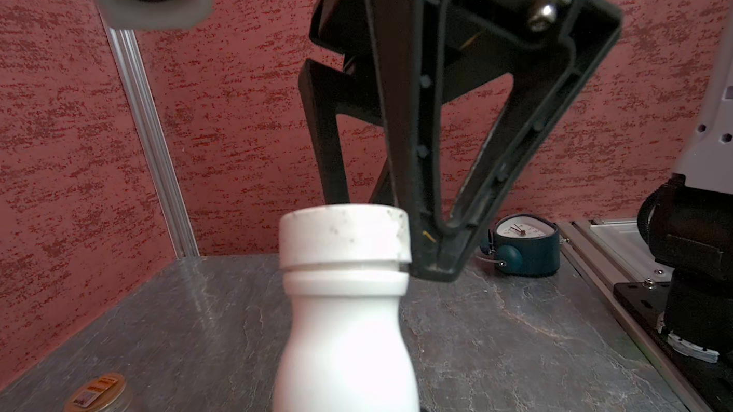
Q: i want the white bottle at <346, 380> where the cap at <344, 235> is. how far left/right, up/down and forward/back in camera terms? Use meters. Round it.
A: Left by 0.00 metres, up by 0.03 metres, forward by 0.00 metres.
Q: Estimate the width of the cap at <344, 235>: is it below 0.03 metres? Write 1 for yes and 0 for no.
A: 1
